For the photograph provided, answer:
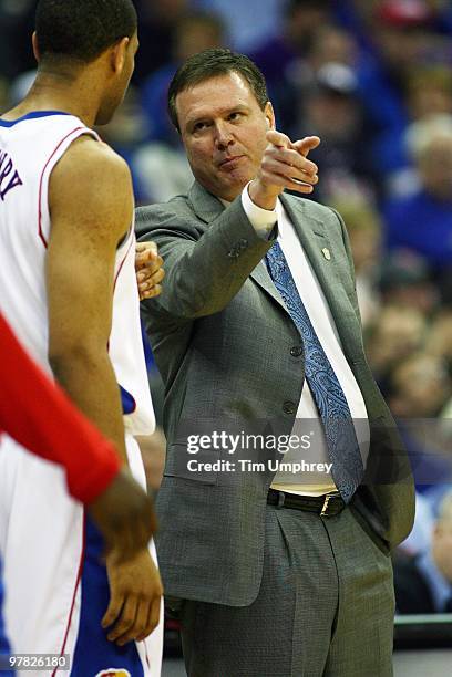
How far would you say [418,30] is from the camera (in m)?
18.8

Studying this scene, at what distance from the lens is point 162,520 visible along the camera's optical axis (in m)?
6.10

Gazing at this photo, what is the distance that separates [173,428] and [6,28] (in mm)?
10282

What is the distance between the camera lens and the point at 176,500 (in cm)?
609

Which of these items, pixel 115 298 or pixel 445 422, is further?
pixel 445 422

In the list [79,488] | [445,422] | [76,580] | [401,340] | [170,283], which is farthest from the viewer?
[401,340]

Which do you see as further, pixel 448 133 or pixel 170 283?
pixel 448 133

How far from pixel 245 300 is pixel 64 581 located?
1.45 meters

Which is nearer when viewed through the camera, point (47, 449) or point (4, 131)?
point (47, 449)

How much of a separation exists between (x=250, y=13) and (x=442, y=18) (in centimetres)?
157

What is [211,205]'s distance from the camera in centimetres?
656

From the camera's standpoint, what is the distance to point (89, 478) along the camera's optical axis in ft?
12.0

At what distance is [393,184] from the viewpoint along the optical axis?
1723cm

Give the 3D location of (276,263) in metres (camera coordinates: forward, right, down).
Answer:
(6.52, 0.13, -0.19)

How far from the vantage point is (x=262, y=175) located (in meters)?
5.62

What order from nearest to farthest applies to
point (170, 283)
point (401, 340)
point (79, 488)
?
point (79, 488) < point (170, 283) < point (401, 340)

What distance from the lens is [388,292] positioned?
15.1 metres

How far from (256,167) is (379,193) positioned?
35.4ft

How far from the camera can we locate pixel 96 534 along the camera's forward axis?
16.3 feet

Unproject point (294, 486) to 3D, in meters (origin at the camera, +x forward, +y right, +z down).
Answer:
(6.20, 0.17, 0.36)

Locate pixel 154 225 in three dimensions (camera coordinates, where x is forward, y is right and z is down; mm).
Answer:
(6527, -183, -292)

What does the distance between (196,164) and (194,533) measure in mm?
1114

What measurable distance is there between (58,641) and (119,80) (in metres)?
1.27
